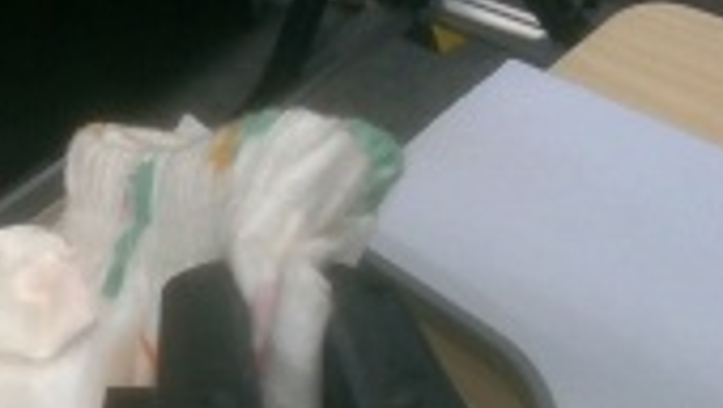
quick q: the point at (x=546, y=329) under 200mm from the cam?
A: No
B: Yes
-> A: No
Compute the depth of the point at (x=14, y=133) in camera coordinates.
A: 1220mm
B: 2025mm
C: 3361mm
-> A: 1220mm
What's the camera depth reading for the point at (x=614, y=350)?
A: 693mm
B: 338mm
C: 165mm
-> B: 338mm
